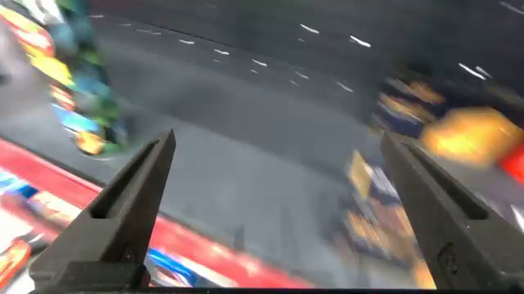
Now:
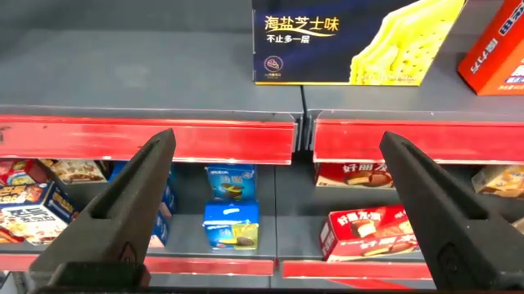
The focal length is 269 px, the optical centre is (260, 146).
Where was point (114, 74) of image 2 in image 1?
[215, 191]
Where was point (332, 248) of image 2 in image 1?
out of view
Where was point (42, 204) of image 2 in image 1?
hidden
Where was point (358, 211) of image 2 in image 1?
out of view
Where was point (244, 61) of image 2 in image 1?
[322, 218]
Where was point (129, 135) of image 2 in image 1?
[210, 256]
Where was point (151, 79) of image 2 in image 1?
[242, 209]
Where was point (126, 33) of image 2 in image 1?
[235, 147]
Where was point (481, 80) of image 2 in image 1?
out of view
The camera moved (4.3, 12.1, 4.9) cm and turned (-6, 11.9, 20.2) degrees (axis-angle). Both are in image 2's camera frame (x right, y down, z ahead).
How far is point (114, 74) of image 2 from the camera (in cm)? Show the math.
In image 1: (215, 191)
Lens distortion: small
Corrected for the turn = (215, 191) rotated by (6, -11.9, -20.2) degrees = (171, 188)
Parallax in y = 188 - 74 = 114 px
Pixels from centre = 188 - 146 = 42 px
Depth = (focal length * move down - pixels from centre * move ahead) / parallax = (269 * 12.1 - 42 * 4.9) / 114 = (3254.9 - 205.8) / 114 = 3049.1 / 114 = 26.7 cm
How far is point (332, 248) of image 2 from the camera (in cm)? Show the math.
In image 1: out of view, so can't triangulate
Depth by eye: about 48.9 cm
